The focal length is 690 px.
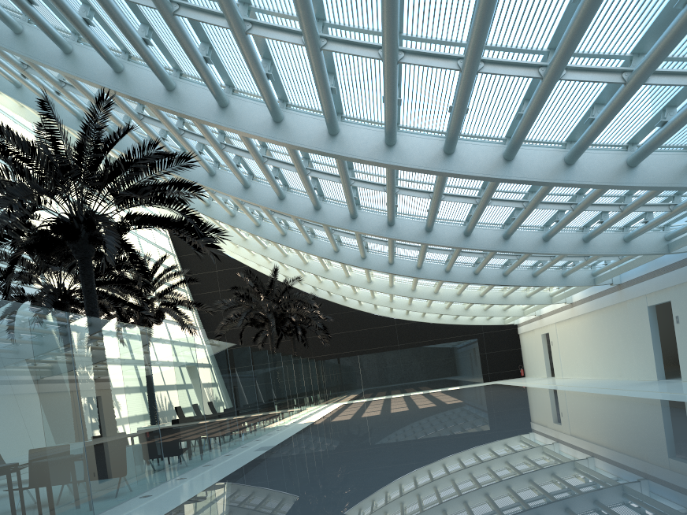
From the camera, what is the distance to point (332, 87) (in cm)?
1036

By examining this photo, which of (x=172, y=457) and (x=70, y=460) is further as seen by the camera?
(x=172, y=457)

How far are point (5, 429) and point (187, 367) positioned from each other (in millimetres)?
6707

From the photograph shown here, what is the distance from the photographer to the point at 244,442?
17164 millimetres

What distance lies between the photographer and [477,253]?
20.6 metres

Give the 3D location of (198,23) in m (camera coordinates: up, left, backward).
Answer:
(3.15, 2.00, -10.07)

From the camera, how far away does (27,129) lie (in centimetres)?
2796

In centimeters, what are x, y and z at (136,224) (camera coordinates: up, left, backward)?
(57, 365, -1234)

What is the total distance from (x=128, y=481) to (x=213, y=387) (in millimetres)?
5636

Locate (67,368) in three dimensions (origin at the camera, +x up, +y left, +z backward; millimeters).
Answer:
(-1368, 3457, -8419)

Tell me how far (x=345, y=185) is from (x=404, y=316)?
2744 centimetres

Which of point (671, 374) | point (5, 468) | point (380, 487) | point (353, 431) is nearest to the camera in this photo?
point (5, 468)

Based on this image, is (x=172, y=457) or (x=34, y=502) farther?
(x=172, y=457)

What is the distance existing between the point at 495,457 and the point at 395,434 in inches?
228

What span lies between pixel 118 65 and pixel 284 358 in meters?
15.8

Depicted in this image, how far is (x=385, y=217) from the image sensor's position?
58.2 ft

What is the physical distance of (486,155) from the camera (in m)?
11.6

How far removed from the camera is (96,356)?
934cm

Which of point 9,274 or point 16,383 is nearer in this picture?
point 16,383

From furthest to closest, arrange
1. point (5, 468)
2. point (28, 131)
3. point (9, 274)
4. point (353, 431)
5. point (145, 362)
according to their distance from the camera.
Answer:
1. point (28, 131)
2. point (353, 431)
3. point (9, 274)
4. point (145, 362)
5. point (5, 468)

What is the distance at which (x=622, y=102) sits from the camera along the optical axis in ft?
29.5

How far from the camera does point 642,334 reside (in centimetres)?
2150

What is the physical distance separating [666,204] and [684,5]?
7969 mm
